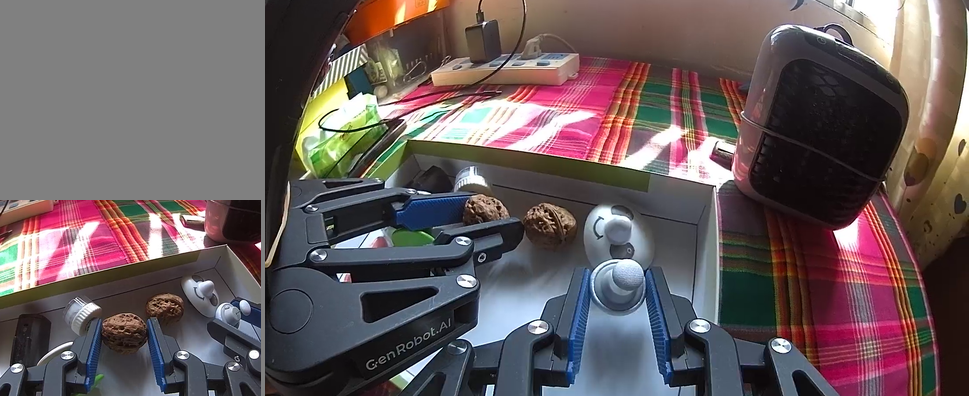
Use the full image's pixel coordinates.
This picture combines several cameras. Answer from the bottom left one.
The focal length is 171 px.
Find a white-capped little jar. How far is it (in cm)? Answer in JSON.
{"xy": [81, 312], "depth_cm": 11.2}
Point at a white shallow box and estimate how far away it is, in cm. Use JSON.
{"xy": [75, 285], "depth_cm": 12.6}
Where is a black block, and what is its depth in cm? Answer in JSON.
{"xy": [30, 339], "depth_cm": 10.3}
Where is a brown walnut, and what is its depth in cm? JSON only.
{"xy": [124, 332], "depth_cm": 10.3}
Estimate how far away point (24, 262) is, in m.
0.18
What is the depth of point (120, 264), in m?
0.18
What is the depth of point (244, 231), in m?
0.18
